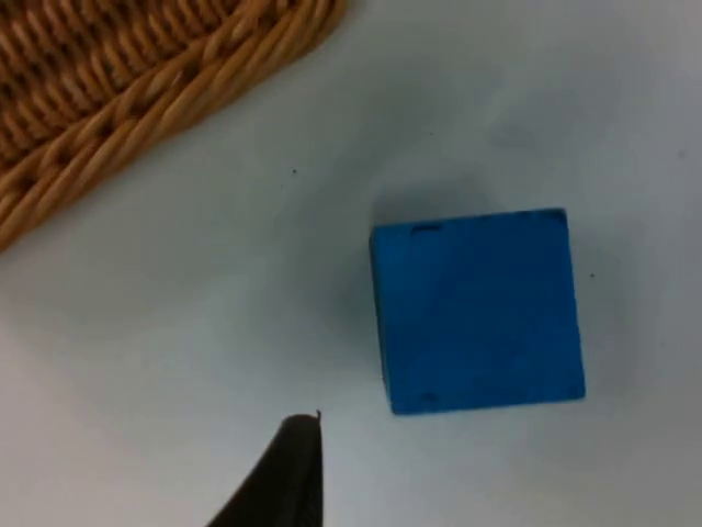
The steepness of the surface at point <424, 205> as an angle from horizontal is 0°.
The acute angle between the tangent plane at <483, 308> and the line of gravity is 89°.
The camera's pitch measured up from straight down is 4°.
